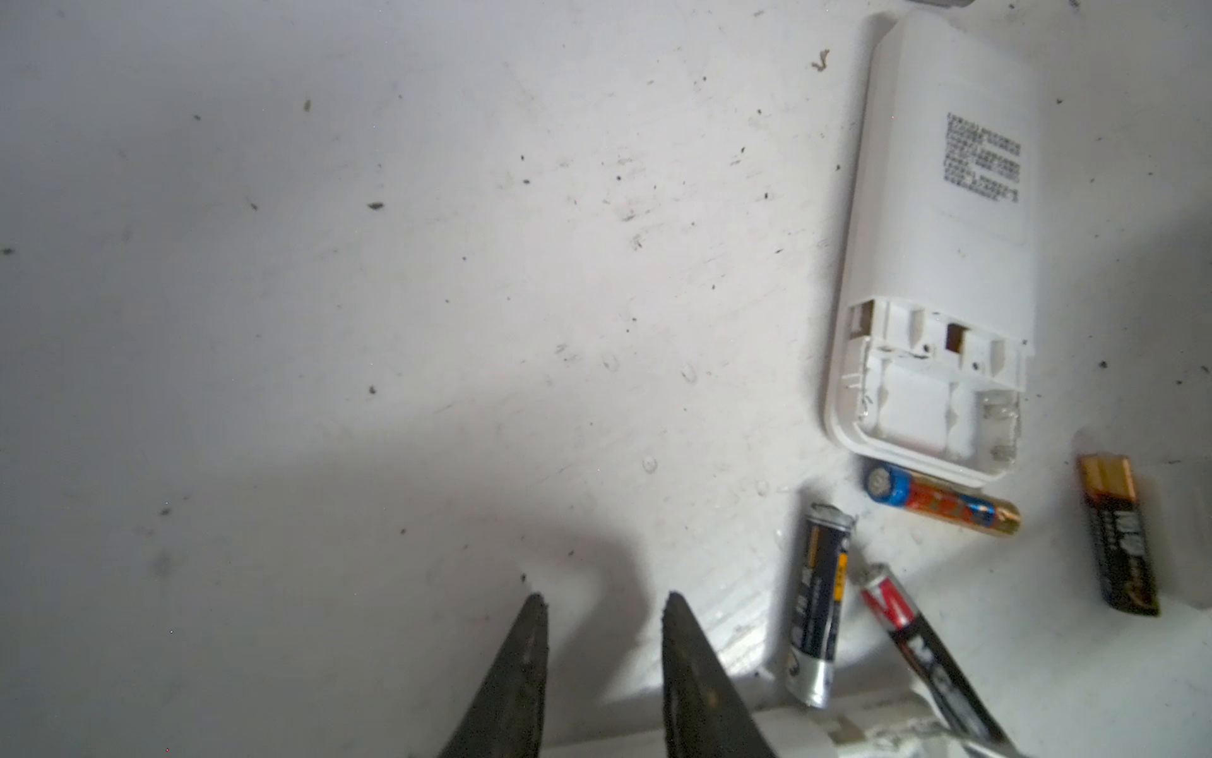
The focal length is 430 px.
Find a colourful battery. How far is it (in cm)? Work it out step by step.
Pixel: (898, 487)
Edges: (866, 477), (1020, 522)
Apparent size = √((1020 − 866)² + (522 − 477)²) = 160 px
Actual size ≈ 4.4 cm
Distance from the camera = focal length × actual size / apparent size = 430 × 4.4 / 160 = 11.8 cm
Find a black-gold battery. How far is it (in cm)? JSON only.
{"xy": [822, 572], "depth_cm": 10.3}
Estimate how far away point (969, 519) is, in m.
0.11
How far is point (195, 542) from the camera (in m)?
0.09
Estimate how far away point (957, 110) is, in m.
0.12
